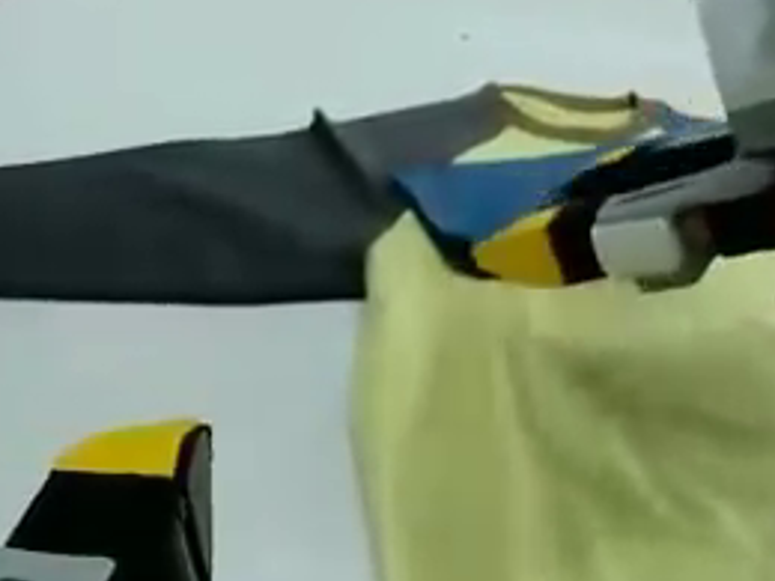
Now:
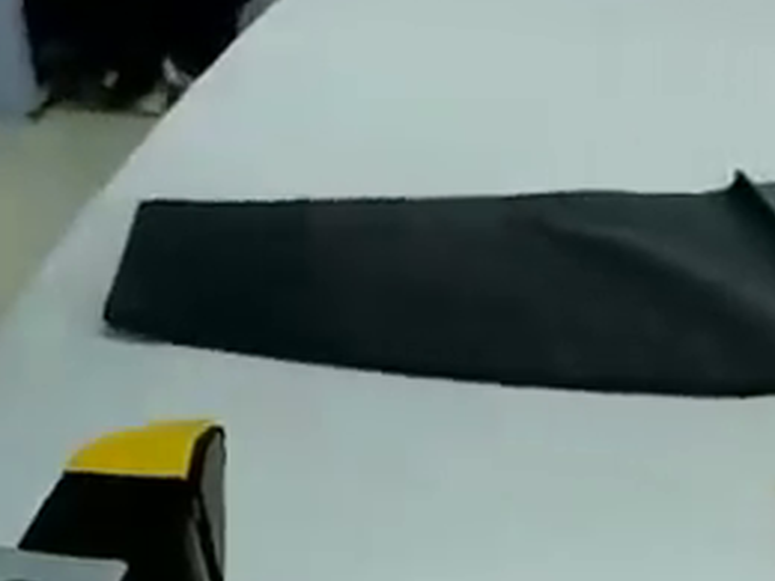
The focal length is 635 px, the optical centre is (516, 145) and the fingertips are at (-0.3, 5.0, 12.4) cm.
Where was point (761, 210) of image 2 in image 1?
[330, 142]
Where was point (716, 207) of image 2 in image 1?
[289, 143]
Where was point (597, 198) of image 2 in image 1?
[183, 146]
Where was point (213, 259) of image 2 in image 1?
out of view
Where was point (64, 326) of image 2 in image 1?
out of view
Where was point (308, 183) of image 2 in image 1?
out of view
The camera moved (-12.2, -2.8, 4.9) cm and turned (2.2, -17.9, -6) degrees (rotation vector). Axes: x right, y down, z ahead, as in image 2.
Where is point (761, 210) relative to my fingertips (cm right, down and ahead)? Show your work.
Same point in image 1: (330, 142)
Lens distortion: too large to triangulate
Depth ≈ 31.9 cm
Right of the camera ≈ 13.1 cm
Down from the camera ≈ 3.4 cm
Offset = (right, down, depth) − fingertips = (13.1, 3.4, 31.9) − (-0.3, 5.0, 12.4) = (13.4, -1.6, 19.5) cm
Would closing now pinch that exact spot? no
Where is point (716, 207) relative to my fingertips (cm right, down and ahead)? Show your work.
Same point in image 1: (289, 143)
Lens distortion: too large to triangulate
Depth ≈ 32.7 cm
Right of the camera ≈ 10.7 cm
Down from the camera ≈ 3.3 cm
Offset = (right, down, depth) − fingertips = (10.7, 3.3, 32.7) − (-0.3, 5.0, 12.4) = (11.0, -1.7, 20.3) cm
Would closing now pinch that exact spot? no
